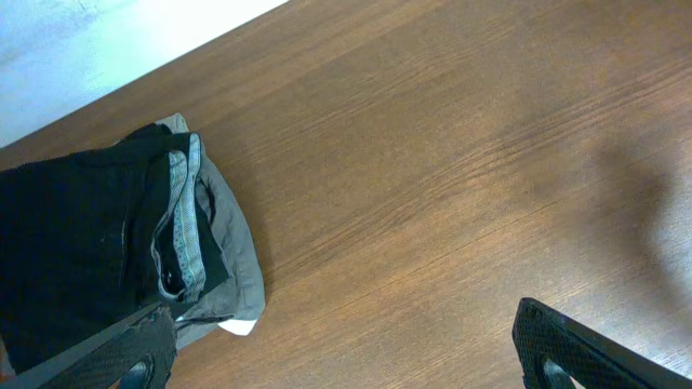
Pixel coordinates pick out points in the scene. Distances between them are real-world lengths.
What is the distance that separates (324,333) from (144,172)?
0.300 meters

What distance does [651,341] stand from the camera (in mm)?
386

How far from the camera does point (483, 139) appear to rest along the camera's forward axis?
1.563 ft

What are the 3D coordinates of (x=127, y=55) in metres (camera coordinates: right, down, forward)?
(-0.353, -0.224, 0.556)

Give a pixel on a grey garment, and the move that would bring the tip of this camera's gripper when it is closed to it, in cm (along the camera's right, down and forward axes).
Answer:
(235, 269), offset (-13.9, 5.9, 34.1)

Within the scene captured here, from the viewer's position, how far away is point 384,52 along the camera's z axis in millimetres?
535

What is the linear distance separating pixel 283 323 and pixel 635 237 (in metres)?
0.443

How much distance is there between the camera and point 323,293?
0.451 meters

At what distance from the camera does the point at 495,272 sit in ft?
1.406

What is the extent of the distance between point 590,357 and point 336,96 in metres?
0.497

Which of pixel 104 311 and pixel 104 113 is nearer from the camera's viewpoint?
pixel 104 311

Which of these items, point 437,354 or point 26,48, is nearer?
point 437,354

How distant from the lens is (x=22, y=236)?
0.421m

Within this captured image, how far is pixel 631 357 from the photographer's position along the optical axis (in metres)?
0.063

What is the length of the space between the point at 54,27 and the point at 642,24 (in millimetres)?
818

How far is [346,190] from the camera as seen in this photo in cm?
48.4

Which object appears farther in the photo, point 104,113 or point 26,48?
point 104,113

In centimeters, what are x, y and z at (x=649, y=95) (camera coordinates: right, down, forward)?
(40.0, -13.2, 46.0)
